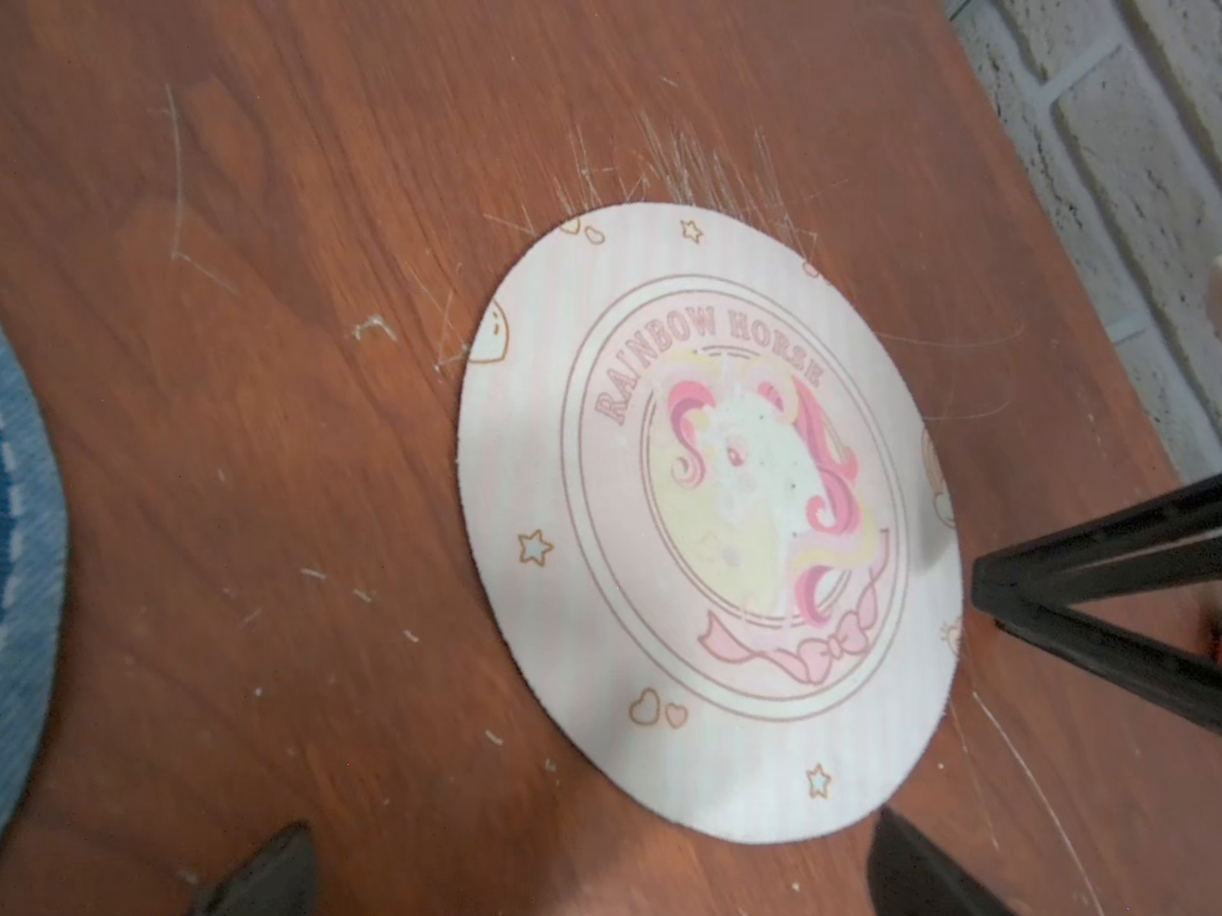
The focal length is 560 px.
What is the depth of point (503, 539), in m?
0.129
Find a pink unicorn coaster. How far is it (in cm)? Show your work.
Location: (702, 483)
Edges: (596, 211), (824, 833)
Size in pixels = sqrt((824 - 596)^2 + (833 - 211)^2) = 662 px
True size: about 17.4 cm
Distance from the camera = focal length * true size / size in pixels = 560 * 17.4 / 662 = 14.7 cm
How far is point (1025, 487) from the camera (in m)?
0.237
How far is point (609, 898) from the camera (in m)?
0.120
